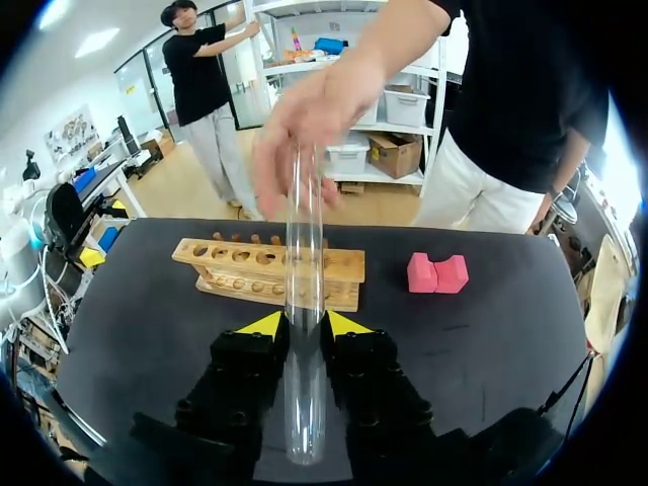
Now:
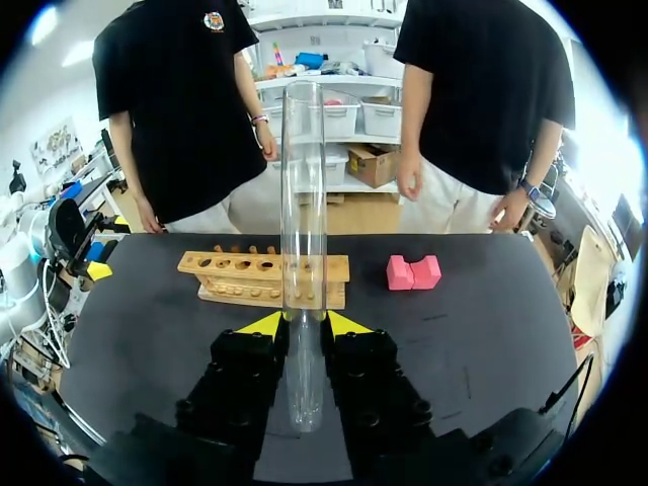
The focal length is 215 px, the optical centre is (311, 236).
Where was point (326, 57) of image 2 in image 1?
[346, 43]
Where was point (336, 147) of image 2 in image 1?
[357, 135]
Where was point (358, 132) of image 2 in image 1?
[380, 120]
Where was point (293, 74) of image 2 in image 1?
[312, 59]
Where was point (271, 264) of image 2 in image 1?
[274, 257]
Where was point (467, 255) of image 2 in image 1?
[494, 257]
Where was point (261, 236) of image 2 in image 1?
[269, 223]
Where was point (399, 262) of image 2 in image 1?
[422, 261]
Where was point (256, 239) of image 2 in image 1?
[263, 227]
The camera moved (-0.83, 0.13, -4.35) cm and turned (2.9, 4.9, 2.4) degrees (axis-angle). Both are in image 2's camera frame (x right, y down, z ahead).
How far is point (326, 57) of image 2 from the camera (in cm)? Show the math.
Same point in image 1: (346, 43)
Lens distortion: too large to triangulate
Depth by eye ≈ 122.1 cm
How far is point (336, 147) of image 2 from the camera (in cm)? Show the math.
Same point in image 1: (357, 135)
Lens distortion: too large to triangulate
Depth by eye ≈ 156.1 cm
